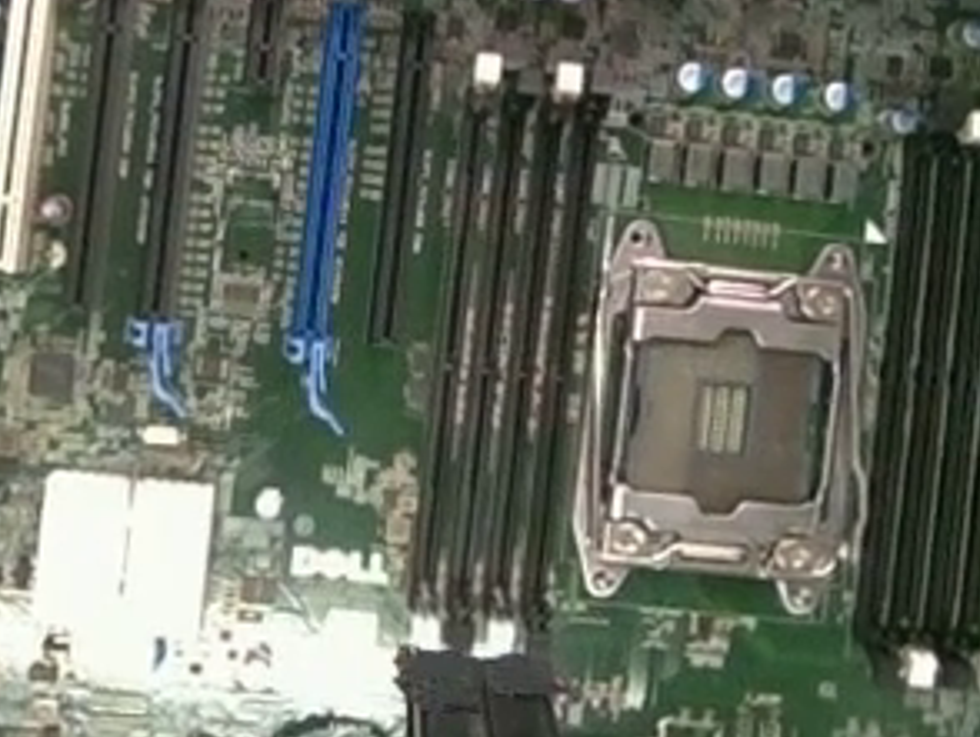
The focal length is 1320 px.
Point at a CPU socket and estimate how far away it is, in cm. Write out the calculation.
Location: (721, 431)
Endpoints: (713, 571), (738, 272)
Apparent size = √((738 - 713)² + (571 - 272)²) = 300 px
Actual size ≈ 8.2 cm
Depth = focal length · actual size / apparent size = 1320 · 8.2 / 300 = 36.1 cm
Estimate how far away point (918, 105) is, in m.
0.368
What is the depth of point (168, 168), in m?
0.350
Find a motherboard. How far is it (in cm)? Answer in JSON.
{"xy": [505, 255], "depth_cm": 35.9}
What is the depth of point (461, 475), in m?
0.357
